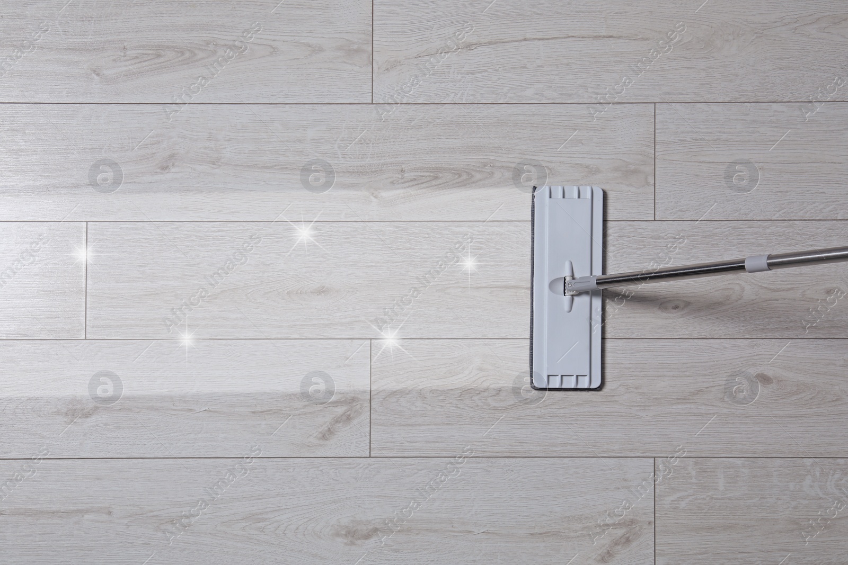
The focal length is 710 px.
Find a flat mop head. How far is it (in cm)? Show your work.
Position in the image: (549, 302)
Edges: (564, 389), (567, 186)
Span in pixels = √((567 - 564)² + (389 - 186)²) = 203 px
True span ≈ 33.0 cm
Depth = focal length × true span / span in pixels = 710 × 33.0 / 203 = 115.4 cm
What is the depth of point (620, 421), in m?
1.161
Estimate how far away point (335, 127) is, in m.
1.172
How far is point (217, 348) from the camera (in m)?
1.160
